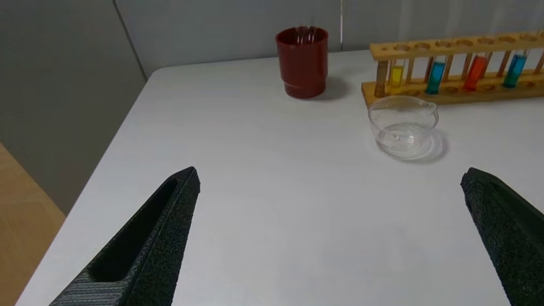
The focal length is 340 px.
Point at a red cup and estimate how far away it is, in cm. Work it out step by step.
Position in the image: (300, 57)
Endpoints: (301, 26), (301, 98)
Span in the image = 98 − 26 = 72 px
Real span ≈ 11.4 cm
Depth = focal length × real span ÷ span in the image = 340 × 11.4 ÷ 72 = 53.8 cm
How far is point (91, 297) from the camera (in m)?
0.071
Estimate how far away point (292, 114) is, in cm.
52.6
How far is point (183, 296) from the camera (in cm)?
31.6
